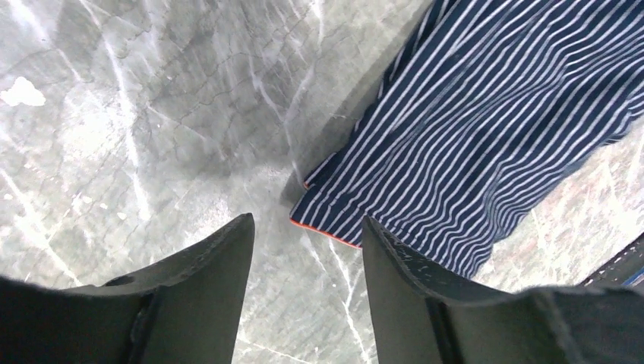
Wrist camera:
**What is the Euclidean distance between point (200, 20) and point (585, 193)? Give it in cm.**
32.6

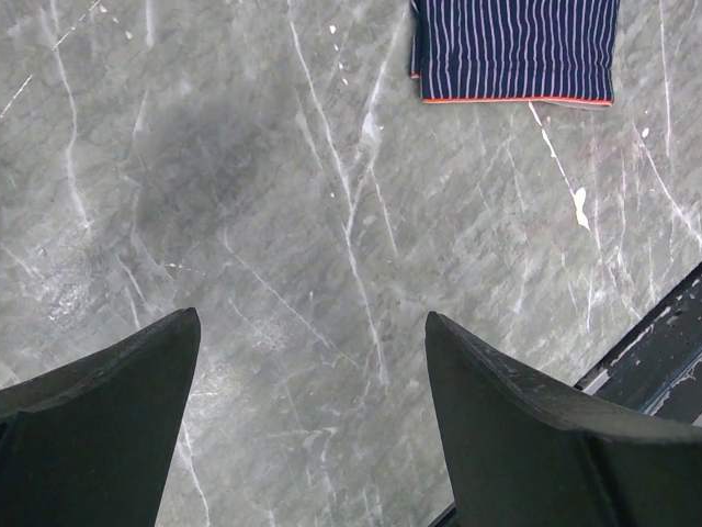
**What is the Euclidean distance between point (440, 247) and point (364, 288)? Give it in cm.**
6.0

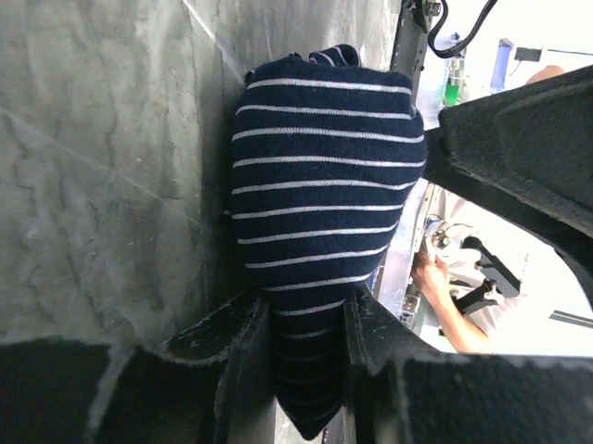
**What is the Euclidean distance between point (359, 151) and point (276, 182)? Give it in cm.**
2.2

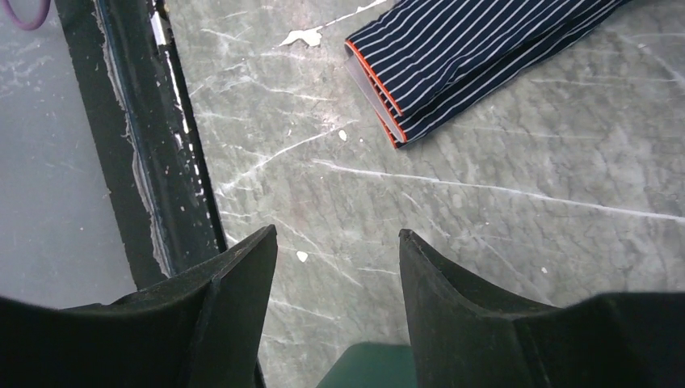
**What is the Euclidean distance between point (502, 100) and point (400, 52)? Give it in cm.**
7.6

